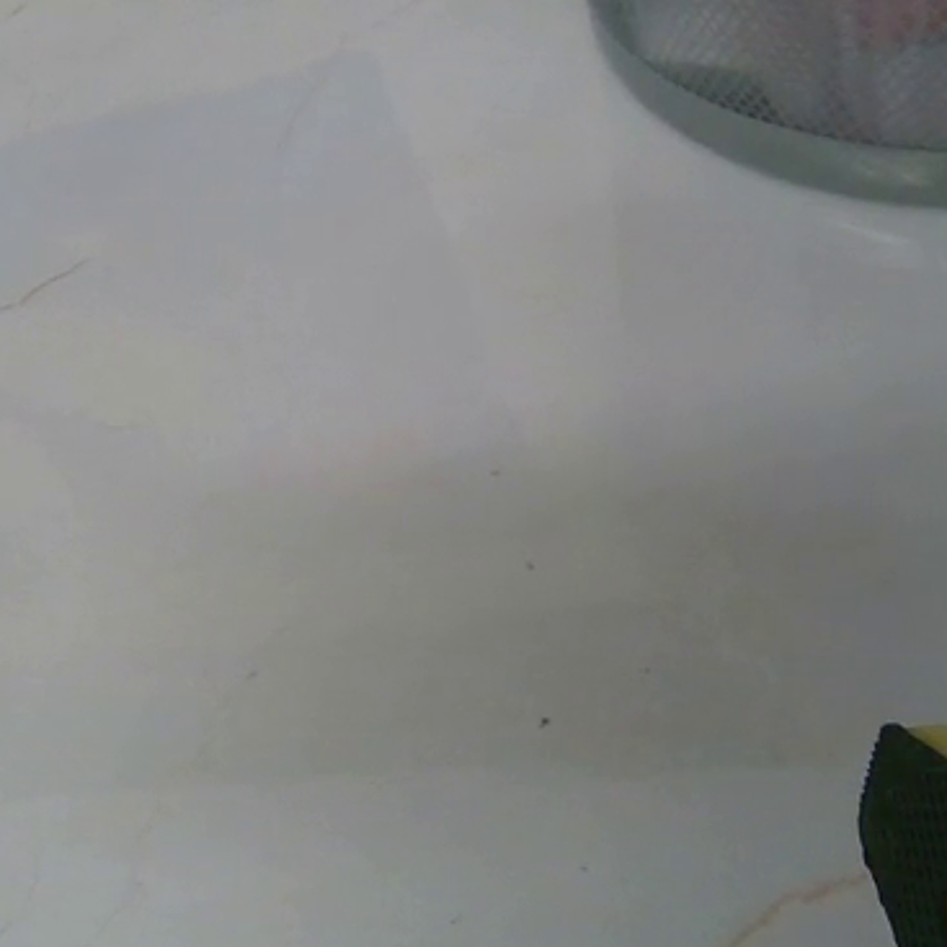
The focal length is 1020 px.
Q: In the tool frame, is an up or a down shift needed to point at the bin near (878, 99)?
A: It's up in the gripper's frame.
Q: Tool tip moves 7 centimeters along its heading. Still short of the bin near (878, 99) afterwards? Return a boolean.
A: true
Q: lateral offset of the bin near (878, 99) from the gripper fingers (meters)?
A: 0.100 meters right, more or less.
